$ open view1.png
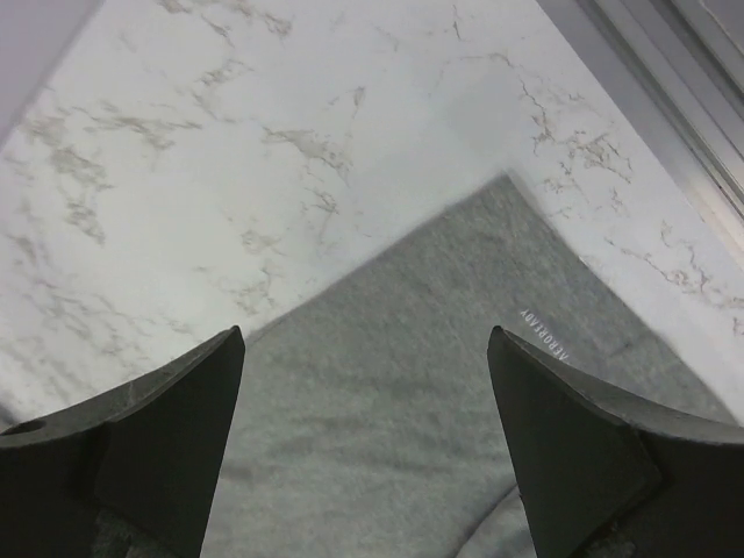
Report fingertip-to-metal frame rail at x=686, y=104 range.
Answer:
Approx. 0.232 metres
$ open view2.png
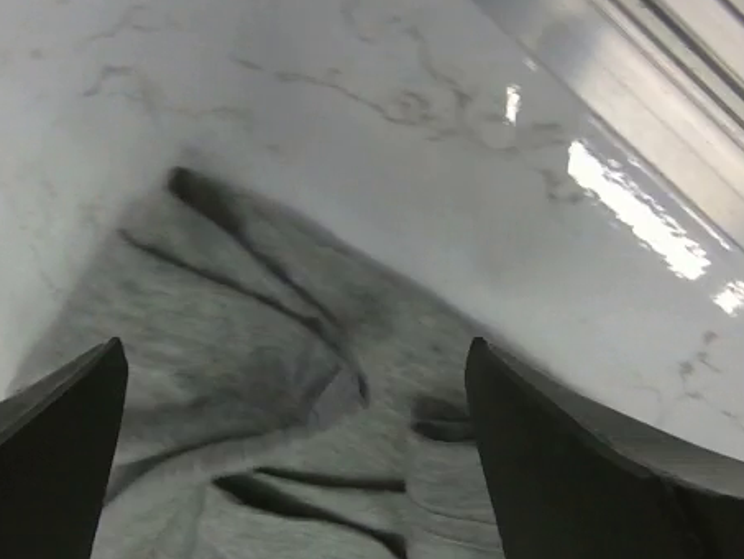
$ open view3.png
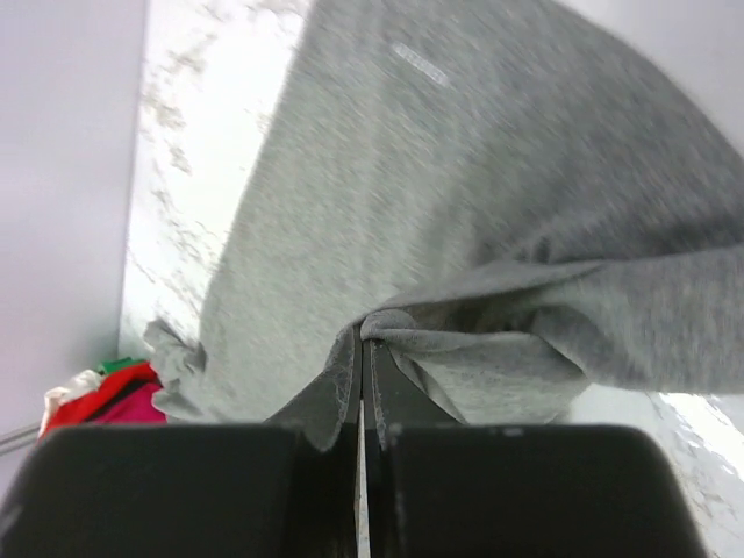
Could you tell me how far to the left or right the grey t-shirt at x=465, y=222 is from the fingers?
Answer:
0.053 metres right
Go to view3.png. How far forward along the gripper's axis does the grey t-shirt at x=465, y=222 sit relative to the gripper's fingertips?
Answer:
Approx. 0.097 metres
